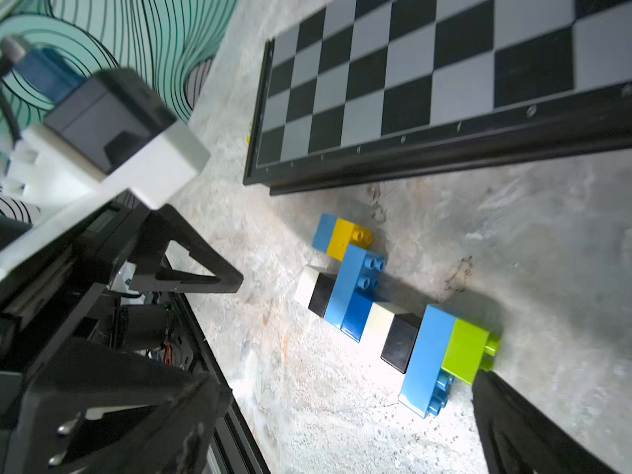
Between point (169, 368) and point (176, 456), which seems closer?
point (176, 456)

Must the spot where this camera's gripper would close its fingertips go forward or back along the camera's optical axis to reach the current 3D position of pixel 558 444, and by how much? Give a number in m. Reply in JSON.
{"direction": "back", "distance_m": 0.035}

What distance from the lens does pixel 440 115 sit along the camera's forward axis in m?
0.172

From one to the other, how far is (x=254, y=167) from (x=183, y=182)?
19.3 cm

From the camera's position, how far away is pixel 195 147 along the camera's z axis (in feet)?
0.400

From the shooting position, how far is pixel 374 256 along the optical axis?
0.209m

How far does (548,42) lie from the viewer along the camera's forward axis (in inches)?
5.22

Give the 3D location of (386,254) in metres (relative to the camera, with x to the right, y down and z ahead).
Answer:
(0.060, 0.014, 0.220)

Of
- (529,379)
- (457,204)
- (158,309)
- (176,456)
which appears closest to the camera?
(176,456)

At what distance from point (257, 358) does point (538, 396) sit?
0.254 meters

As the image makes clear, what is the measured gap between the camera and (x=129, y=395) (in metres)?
0.120

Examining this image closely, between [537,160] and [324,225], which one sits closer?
[537,160]

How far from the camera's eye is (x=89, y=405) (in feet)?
0.368

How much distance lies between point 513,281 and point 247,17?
0.510 m

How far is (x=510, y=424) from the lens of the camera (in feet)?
0.241

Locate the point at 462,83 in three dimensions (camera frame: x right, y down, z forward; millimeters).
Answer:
(94, -91, 162)

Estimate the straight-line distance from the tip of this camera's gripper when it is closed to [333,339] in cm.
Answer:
15.3

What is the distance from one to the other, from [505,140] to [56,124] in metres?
0.218

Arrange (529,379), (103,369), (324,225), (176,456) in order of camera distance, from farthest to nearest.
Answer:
(324,225) → (529,379) → (103,369) → (176,456)

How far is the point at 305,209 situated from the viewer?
285 millimetres

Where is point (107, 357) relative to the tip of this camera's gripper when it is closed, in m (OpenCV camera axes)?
(-0.095, -0.003, 0.024)

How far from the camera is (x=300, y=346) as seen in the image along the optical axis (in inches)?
10.55

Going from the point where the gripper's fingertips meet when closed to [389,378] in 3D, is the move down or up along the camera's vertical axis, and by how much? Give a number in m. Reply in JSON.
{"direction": "down", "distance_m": 0.054}

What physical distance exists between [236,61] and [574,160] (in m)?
0.465

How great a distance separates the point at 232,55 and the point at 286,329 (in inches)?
16.55

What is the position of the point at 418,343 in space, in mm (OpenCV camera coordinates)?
(67, 65, 169)

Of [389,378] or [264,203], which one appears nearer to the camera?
[389,378]
